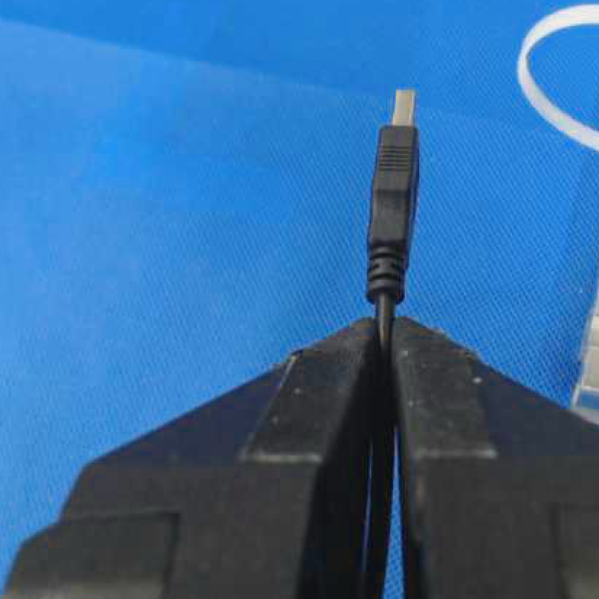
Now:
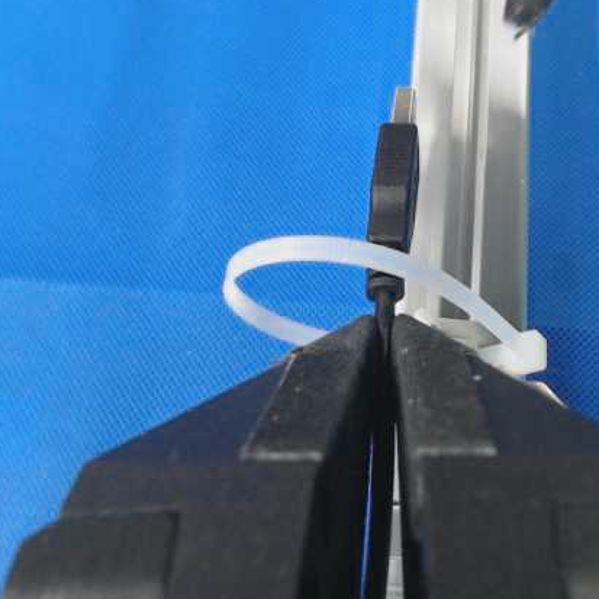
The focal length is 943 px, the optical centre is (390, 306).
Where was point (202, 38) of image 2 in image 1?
out of view
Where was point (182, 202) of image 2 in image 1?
[435, 35]
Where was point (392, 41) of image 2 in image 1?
out of view
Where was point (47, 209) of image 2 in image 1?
[317, 27]
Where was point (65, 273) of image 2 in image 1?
[329, 80]
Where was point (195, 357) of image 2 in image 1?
[436, 162]
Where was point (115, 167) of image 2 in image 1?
[379, 0]
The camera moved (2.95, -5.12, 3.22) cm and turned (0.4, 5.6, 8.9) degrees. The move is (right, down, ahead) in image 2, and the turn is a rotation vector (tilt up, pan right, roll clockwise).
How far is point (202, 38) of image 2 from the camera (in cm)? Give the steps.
Same point in image 1: out of view, so can't triangulate
Estimated depth ≈ 28.1 cm
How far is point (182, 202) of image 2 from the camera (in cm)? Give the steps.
Same point in image 1: (435, 35)
Lens distortion: small
Corrected for the turn = (435, 35) rotated by (-0.4, -5.6, -8.9) degrees = (301, 45)
Parallax in y = 45 - 202 = -157 px
Pixels from centre = 45 - 306 = -261 px
Depth = (focal length · move down - pixels from centre · move ahead) / parallax = (943 · (-5.12) - (-261) · 3.22) / (-157) = (-4828.16 - (-840.42)) / (-157) = -3987.74 / (-157) = 25.4 cm
